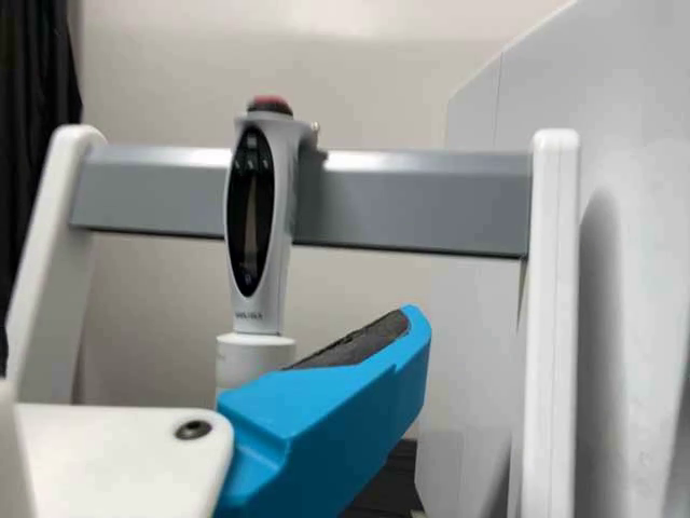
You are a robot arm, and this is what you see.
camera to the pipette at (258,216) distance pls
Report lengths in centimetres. Close to 21.3 cm.
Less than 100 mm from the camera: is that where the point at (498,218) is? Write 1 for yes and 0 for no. 0
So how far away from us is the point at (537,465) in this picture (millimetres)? Around 197 mm.
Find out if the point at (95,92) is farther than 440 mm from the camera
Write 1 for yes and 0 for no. 1
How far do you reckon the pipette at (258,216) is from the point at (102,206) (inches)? Estimated: 4.4 in.
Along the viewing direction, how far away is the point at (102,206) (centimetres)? 26.7 cm or so.
